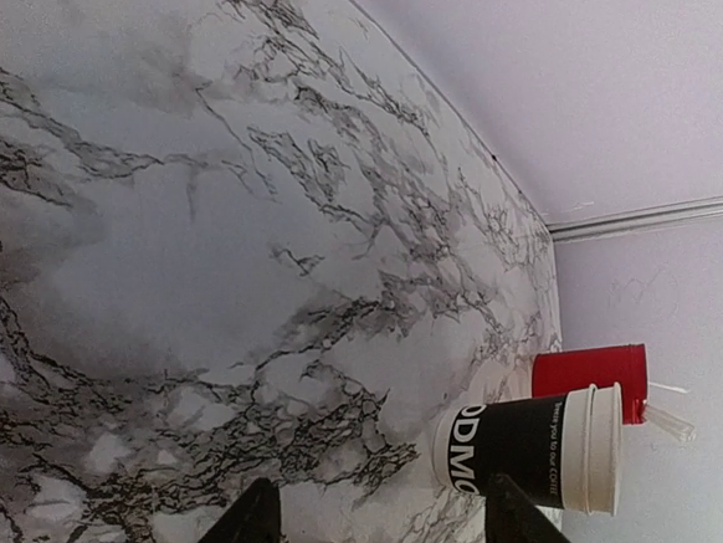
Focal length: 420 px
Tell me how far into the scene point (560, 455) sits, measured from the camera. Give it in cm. Around 21.4 cm.
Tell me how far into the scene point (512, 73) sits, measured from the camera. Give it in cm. Around 39.7 cm.
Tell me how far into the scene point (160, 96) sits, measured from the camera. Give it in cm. Around 14.6 cm.
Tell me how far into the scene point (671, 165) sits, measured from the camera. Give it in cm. Around 53.4 cm.
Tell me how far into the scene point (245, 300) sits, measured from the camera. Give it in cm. Around 17.0 cm.
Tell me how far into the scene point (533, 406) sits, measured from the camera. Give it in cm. Around 25.0 cm.
